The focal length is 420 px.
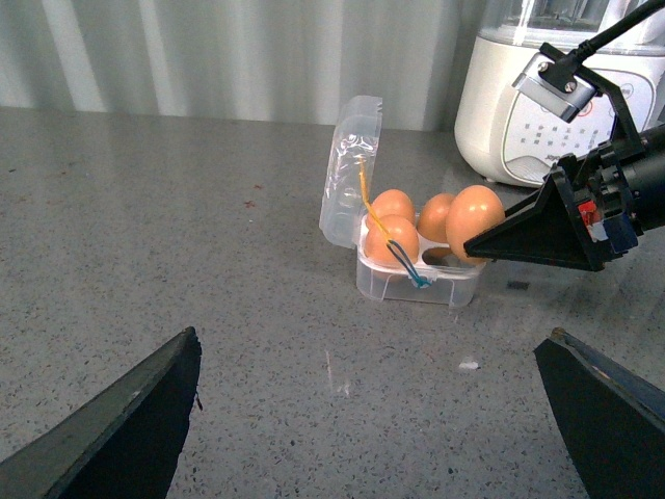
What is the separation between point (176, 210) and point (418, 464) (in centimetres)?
34.7

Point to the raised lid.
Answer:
(348,167)

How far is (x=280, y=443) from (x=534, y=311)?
226 millimetres

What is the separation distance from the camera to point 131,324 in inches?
11.58

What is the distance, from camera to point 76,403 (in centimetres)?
23.8

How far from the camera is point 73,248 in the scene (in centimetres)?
37.1

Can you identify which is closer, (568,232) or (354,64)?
(568,232)

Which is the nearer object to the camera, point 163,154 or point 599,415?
point 599,415

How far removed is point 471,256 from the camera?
29.7 cm

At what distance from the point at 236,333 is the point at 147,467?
21.9 cm

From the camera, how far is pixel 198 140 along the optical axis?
0.65m

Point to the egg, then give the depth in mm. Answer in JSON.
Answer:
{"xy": [475, 222], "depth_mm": 291}

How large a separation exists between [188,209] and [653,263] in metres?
0.47

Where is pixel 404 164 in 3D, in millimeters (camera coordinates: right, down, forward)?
(104, -131, 596)

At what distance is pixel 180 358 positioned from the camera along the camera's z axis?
0.287 feet

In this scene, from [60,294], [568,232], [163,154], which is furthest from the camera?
[163,154]

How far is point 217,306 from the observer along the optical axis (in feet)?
1.04

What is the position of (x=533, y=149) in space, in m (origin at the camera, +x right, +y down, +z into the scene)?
(0.235, -0.124, 0.481)

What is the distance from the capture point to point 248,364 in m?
0.27
